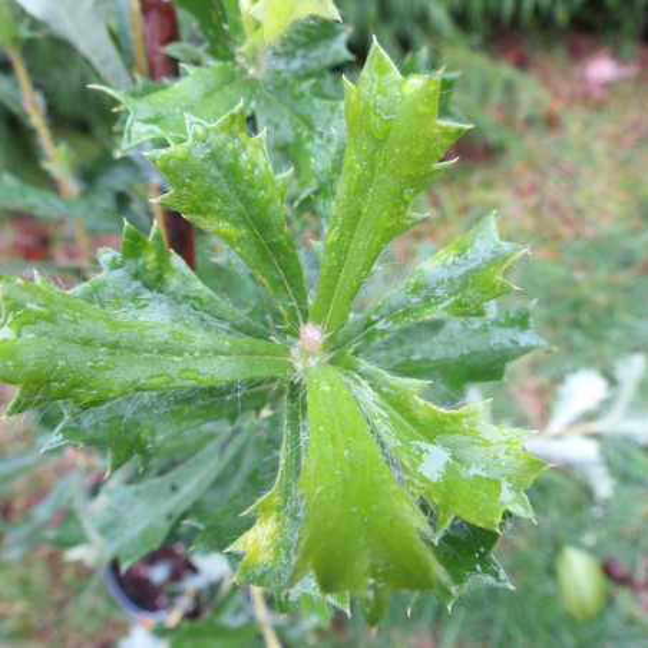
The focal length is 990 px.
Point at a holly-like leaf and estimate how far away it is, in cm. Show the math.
Position in the image: (379, 175)
Opposite edges: (327, 333), (413, 75)
Apparent size = sqrt((413 - 327)**2 + (333 - 75)**2) = 272 px
Actual size ~ 7.3 cm
Distance from the camera = focal length * actual size / apparent size = 990 * 7.3 / 272 = 26.6 cm
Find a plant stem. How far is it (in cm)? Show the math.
Position in the image: (46, 142)
Opposite edges: (9, 45), (89, 257)
Apparent size = sqrt((89 - 9)**2 + (257 - 45)**2) = 227 px
Actual size ~ 8.6 cm
Distance from the camera = focal length * actual size / apparent size = 990 * 8.6 / 227 = 37.5 cm
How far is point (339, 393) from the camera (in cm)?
27.0
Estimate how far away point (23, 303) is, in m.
0.26
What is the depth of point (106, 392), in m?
0.26
